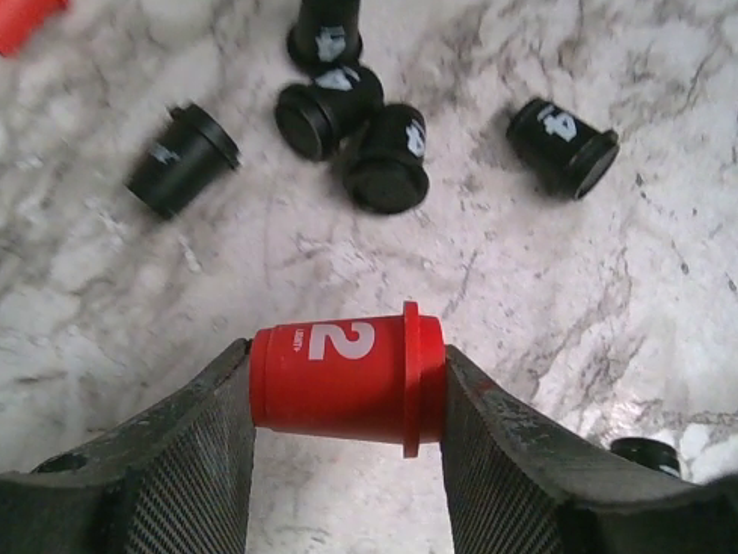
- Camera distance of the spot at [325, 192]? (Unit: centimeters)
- 27 cm
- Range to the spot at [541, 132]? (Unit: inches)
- 10 in
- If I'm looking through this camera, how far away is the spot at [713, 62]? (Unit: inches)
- 12 in
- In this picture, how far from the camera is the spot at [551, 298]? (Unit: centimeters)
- 26 cm
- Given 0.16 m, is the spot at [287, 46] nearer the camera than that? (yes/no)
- no
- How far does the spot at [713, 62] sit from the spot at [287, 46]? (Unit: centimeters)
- 22 cm
